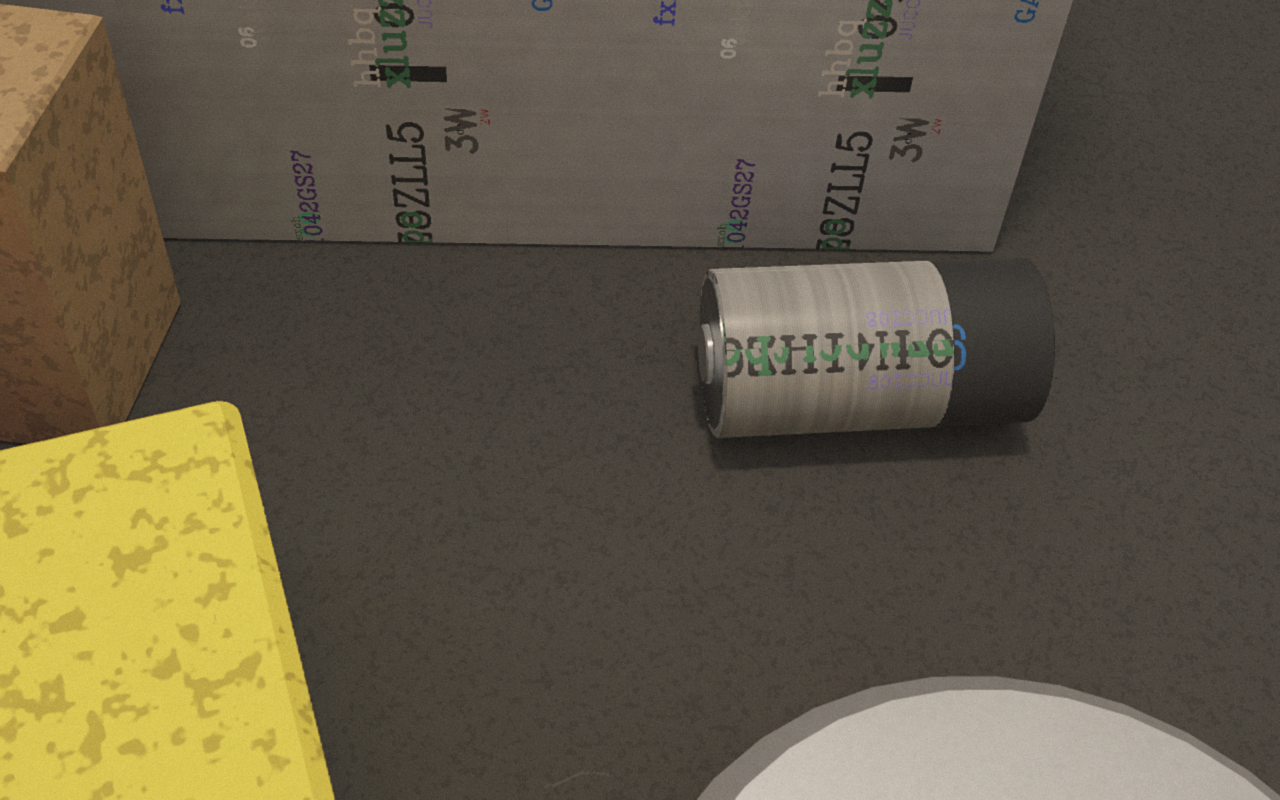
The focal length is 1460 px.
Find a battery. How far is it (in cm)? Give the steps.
Pixel: (874, 346)
Opposite edges: (698, 354), (1054, 336)
Size in the image = sqrt((1054 - 698)^2 + (354 - 336)^2) = 356 px
True size: about 5.3 cm
Depth = focal length * true size / size in the image = 1460 * 5.3 / 356 = 21.7 cm
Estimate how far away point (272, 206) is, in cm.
24.8
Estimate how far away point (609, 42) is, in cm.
22.5
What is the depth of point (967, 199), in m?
0.251
